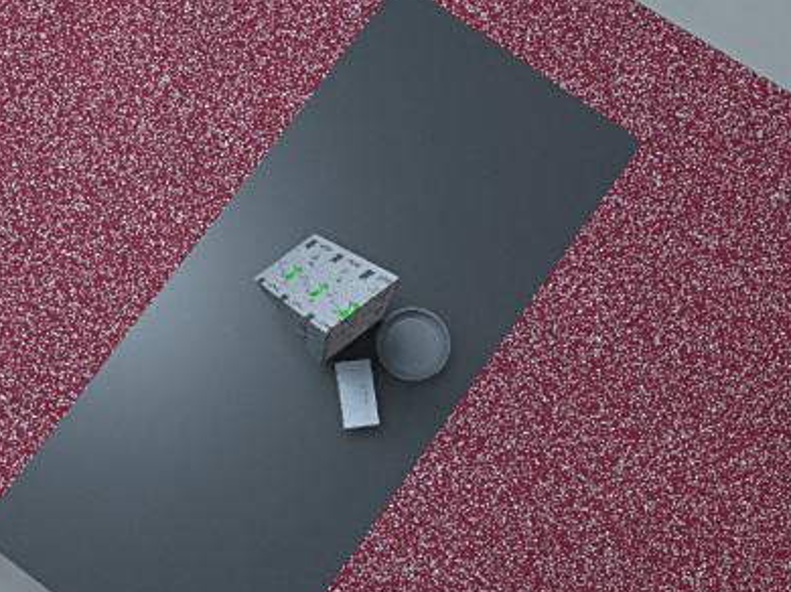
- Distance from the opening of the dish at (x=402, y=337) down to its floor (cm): 1 cm
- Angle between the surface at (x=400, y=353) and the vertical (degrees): 89 degrees
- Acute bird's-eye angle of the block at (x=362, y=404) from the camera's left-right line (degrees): 82 degrees
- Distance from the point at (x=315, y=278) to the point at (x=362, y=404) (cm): 13 cm
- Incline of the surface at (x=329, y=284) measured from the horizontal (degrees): 59 degrees
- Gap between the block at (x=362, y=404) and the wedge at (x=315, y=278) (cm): 1 cm
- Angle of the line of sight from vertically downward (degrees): 13 degrees
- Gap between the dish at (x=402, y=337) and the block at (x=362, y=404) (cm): 1 cm
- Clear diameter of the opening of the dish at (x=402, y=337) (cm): 6 cm
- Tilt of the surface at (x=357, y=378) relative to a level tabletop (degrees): 1 degree
